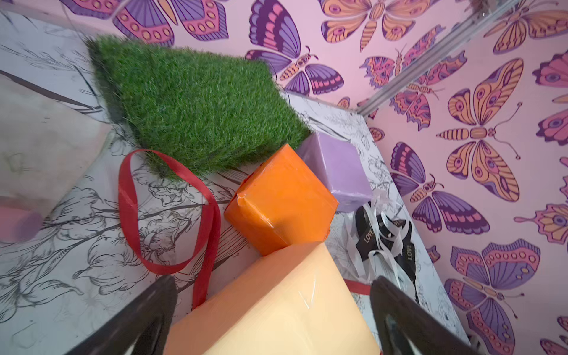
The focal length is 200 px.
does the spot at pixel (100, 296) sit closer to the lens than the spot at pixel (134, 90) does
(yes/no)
yes
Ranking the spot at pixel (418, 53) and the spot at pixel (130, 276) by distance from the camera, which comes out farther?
It would be the spot at pixel (418, 53).
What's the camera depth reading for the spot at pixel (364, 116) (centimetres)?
Roughly 80.3 centimetres from the viewpoint.
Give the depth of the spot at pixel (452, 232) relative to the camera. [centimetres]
Roughly 59.5 centimetres from the viewpoint.
